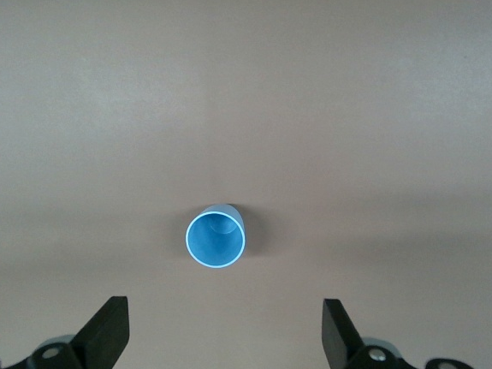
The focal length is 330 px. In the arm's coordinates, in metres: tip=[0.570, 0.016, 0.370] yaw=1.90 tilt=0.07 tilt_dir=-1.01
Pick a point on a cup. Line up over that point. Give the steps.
Cup: at (217, 238)
Spot straight below the gripper: (257, 192)
Offset right in the picture ~ -0.063 m
Offset up in the picture ~ -0.071 m
Picture right, in the arm's axes = (cos(yaw), sin(yaw)) = (cos(1.90), sin(1.90)) = (-0.323, 0.946)
Picture up, in the arm's axes = (-sin(yaw), cos(yaw)) = (-0.946, -0.323)
Move = offset right * picture right + offset up * picture up = -0.063 * (-0.323, 0.946) + (-0.071) * (-0.946, -0.323) = (0.088, -0.037) m
Goal = tip + move = (0.570, 0.016) + (0.088, -0.037) = (0.658, -0.021) m
Length of the move = sqrt(0.088**2 + (-0.037)**2) = 0.095 m
Lined up before the move (within 0.02 m)? 0.095 >= 0.02, so no
